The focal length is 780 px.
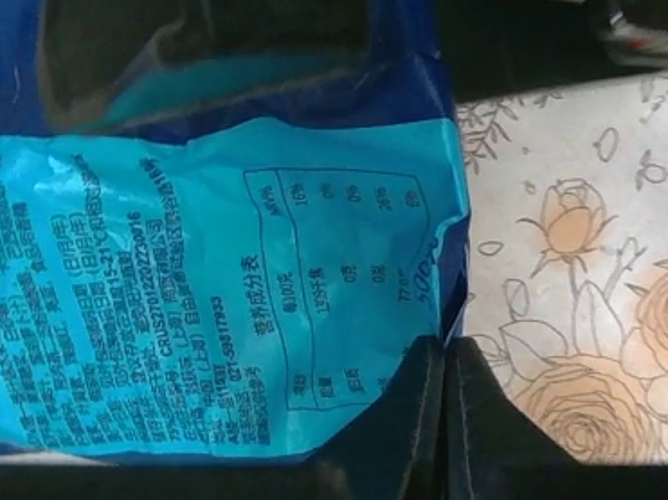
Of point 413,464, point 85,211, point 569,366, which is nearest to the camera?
point 413,464

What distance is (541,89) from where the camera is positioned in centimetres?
16.5

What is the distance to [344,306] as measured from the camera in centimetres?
16.1

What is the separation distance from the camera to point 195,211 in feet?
0.539

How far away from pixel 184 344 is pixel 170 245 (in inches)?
0.85

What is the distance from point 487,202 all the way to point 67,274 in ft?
0.324

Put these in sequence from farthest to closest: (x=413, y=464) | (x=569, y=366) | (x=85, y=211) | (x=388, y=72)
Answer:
(x=569, y=366)
(x=85, y=211)
(x=388, y=72)
(x=413, y=464)

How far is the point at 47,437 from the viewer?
0.613 ft

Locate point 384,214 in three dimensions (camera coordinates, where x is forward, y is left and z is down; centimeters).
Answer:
(15.5, -1.0, -0.7)

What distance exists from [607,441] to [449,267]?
0.258 ft

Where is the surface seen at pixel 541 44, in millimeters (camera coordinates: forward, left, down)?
(162, -45, -45)

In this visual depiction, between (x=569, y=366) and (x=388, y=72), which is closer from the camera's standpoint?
(x=388, y=72)

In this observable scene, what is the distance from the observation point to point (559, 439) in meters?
0.195

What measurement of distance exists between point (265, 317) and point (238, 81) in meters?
0.077

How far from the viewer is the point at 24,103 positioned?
0.565ft

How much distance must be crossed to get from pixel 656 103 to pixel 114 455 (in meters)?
0.153

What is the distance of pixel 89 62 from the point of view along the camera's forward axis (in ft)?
0.396

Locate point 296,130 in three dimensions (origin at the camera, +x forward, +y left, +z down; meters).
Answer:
(0.156, 0.007, -0.024)

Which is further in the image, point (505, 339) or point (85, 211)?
point (505, 339)

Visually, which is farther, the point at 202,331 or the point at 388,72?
the point at 202,331

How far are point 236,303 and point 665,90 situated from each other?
0.115m

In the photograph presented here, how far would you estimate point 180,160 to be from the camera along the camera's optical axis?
0.534ft

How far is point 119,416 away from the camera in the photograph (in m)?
0.180
